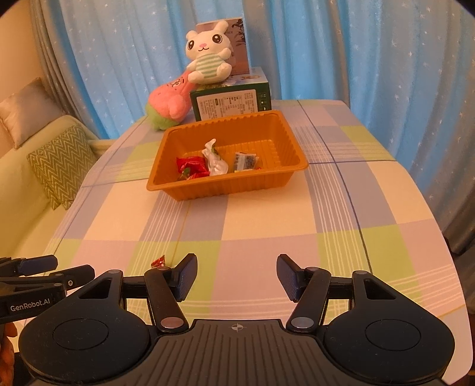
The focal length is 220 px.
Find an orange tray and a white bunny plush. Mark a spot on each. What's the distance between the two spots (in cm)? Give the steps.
Orange tray: pixel (264, 134), depth ≈ 50.0 cm
White bunny plush: pixel (208, 50), depth ≈ 46.4 cm
Gap in the image plane ≈ 26.8 cm
Depth gap = 50.0 - 46.4 = 3.6 cm
Distance = sqrt(gap in the image plane^2 + depth gap^2) = sqrt(26.8^2 + 3.6^2) = 27.0 cm
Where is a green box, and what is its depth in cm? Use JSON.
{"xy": [245, 93], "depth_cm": 50.7}
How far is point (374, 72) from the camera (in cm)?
61.3
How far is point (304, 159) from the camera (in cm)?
35.1
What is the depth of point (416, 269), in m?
0.241
